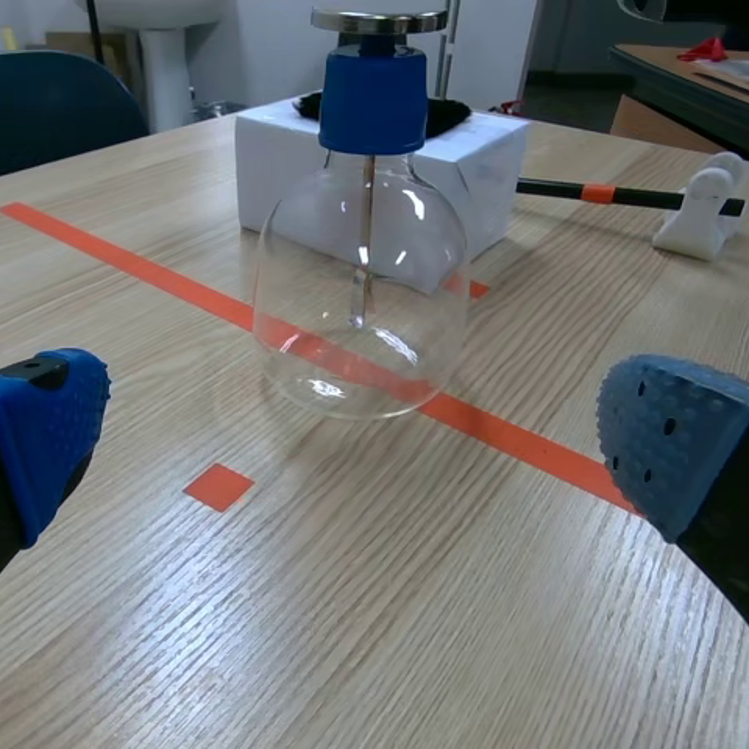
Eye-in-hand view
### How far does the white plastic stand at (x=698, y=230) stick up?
About 5.9 centimeters.

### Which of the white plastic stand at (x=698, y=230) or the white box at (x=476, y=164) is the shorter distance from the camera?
The white box.

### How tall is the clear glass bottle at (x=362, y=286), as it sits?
About 14.6 centimeters.

